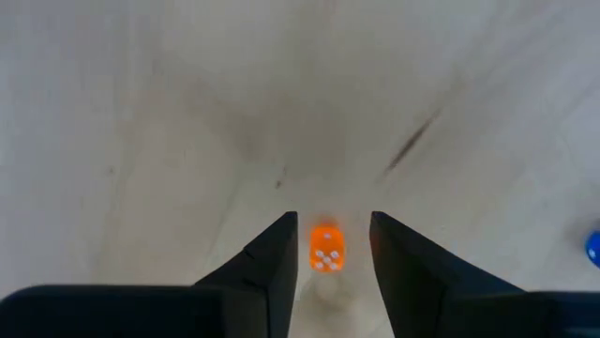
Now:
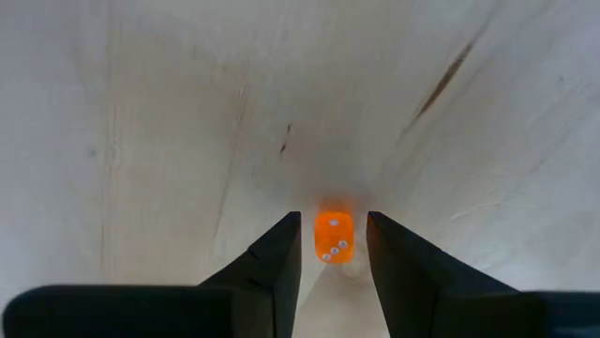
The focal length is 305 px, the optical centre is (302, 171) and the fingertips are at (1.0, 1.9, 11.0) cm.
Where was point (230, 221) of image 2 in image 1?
[225, 239]
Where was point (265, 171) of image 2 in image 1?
[262, 199]
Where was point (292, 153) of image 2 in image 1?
[286, 187]
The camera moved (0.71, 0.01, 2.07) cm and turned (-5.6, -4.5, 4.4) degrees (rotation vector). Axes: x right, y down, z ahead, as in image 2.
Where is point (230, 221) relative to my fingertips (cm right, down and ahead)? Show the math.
Same point in image 1: (225, 239)
Lens distortion: small
Without the rotation = (225, 239) rotated by (5.6, 4.5, -4.4) degrees = (255, 212)
Disparity in x = 255 - 230 = 25 px
Pixels from centre = 255 - 302 = -47 px
Depth = (focal length · move right - pixels from centre · move ahead) / disparity = (305 · 0.71 - (-47) · 2.07) / 25 = (216.55 - (-97.29)) / 25 = 313.84 / 25 = 12.6 cm
Right of the camera = (x - centre x) · depth / focal length = (230 - 302) · 12.6 / 305 = -3.0 cm
Down from the camera = (y - centre y) · depth / focal length = (221 - 171) · 12.6 / 305 = 2.1 cm
Offset = (right, down, depth) - fingertips = (-3.0, 2.1, 12.6) - (1.0, 1.9, 11.0) = (-4.0, 0.2, 1.6) cm
Would the fingertips close on that exact spot? maybe
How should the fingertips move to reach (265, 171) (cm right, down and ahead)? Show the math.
Same point in image 1: (262, 199)
Lens distortion: small
Without the rotation = (262, 199) rotated by (5.6, 4.5, -4.4) degrees = (287, 171)
Disparity in x = 287 - 265 = 22 px
Pixels from centre = 287 - 302 = -15 px
Depth = (focal length · move right - pixels from centre · move ahead) / disparity = (305 · 0.71 - (-15) · 2.07) / 22 = (216.55 - (-31.05)) / 22 = 247.6 / 22 = 11.3 cm
Right of the camera = (x - centre x) · depth / focal length = (265 - 302) · 11.3 / 305 = -1.4 cm
Down from the camera = (y - centre y) · depth / focal length = (171 - 171) · 11.3 / 305 = 0.0 cm
Offset = (right, down, depth) - fingertips = (-1.4, 0.0, 11.3) - (1.0, 1.9, 11.0) = (-2.4, -1.9, 0.3) cm
Would the fingertips close on that exact spot? maybe
